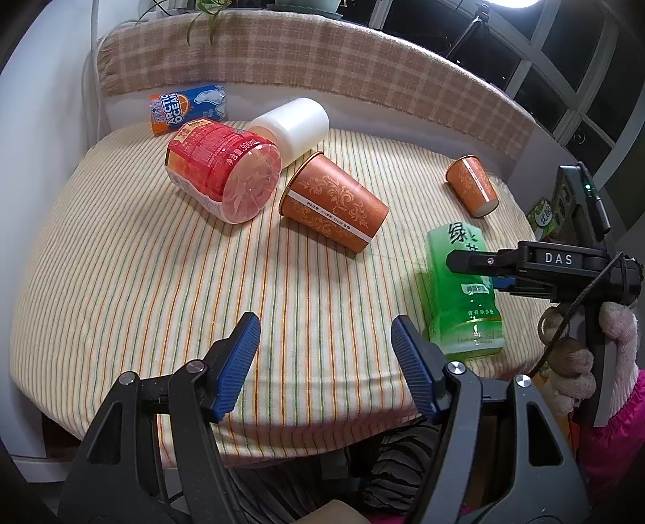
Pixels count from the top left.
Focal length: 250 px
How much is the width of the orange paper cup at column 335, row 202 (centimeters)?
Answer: 5.7 cm.
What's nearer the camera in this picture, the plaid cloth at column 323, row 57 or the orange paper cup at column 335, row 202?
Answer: The orange paper cup.
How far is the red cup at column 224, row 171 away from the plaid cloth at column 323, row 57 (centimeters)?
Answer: 28.2 cm.
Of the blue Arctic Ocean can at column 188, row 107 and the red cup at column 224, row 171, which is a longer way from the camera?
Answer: The blue Arctic Ocean can.
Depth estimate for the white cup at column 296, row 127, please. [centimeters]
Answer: 24.9 cm.
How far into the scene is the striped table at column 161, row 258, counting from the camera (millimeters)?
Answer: 186 mm.
